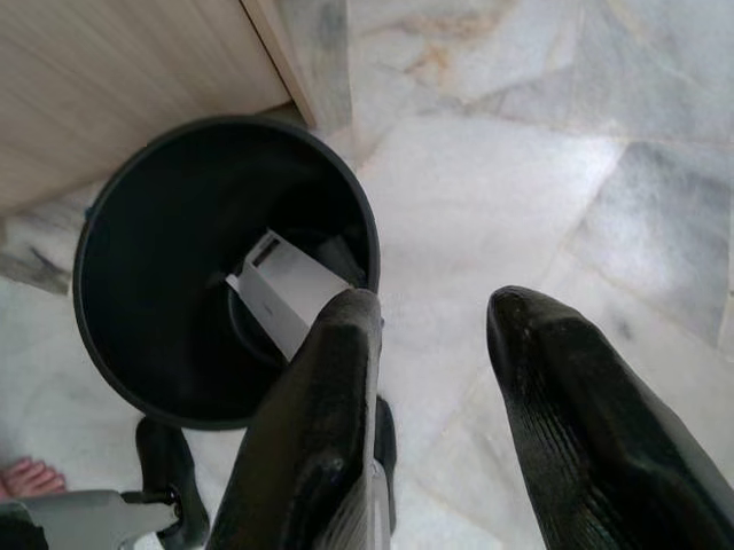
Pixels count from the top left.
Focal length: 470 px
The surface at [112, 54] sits 18in from the camera.
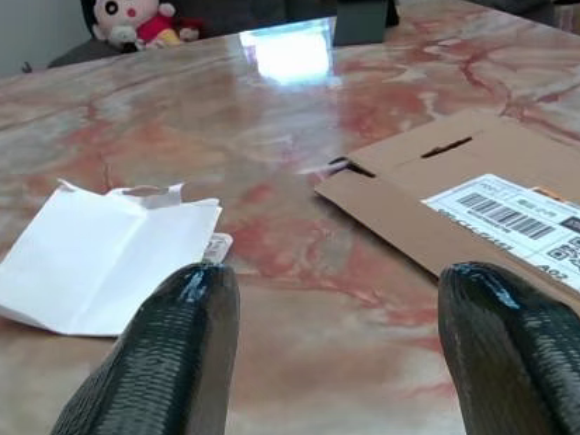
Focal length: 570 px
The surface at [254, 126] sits 19in from the camera.
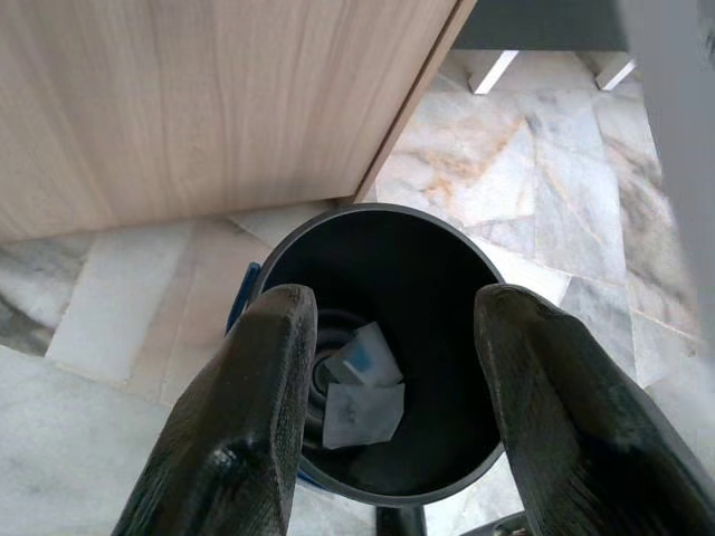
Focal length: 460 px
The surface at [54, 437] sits 23in from the camera.
